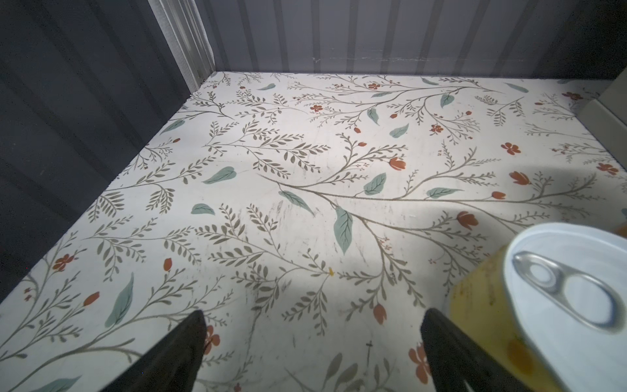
Q: How do I reposition the tool tip sideways and up or down so it's aimed at the yellow-sided can at (549, 305)?
A: right: 9.0 cm, then up: 1.6 cm
